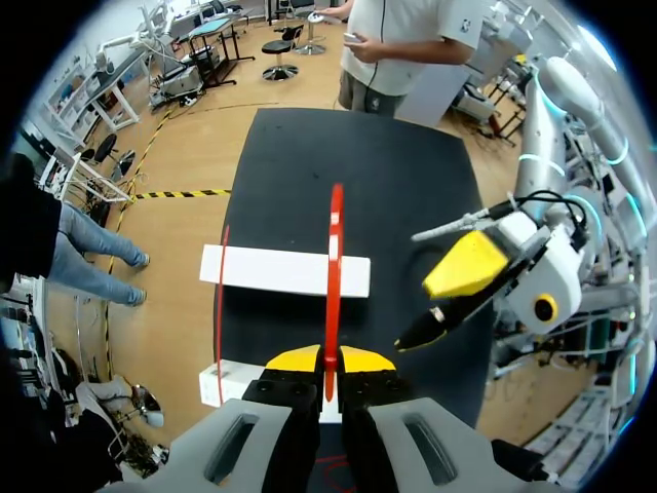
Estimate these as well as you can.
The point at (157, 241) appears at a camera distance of 115.1cm.
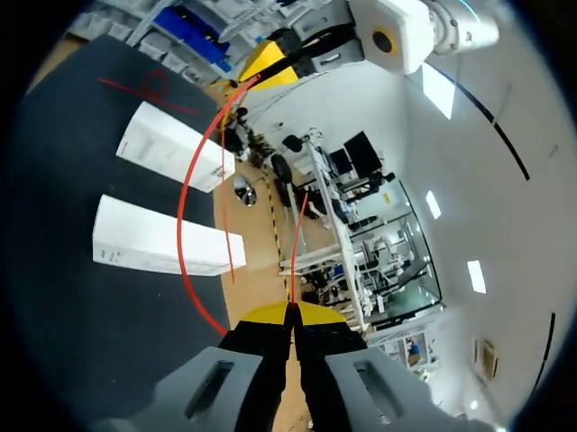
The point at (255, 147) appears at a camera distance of 255.5cm.
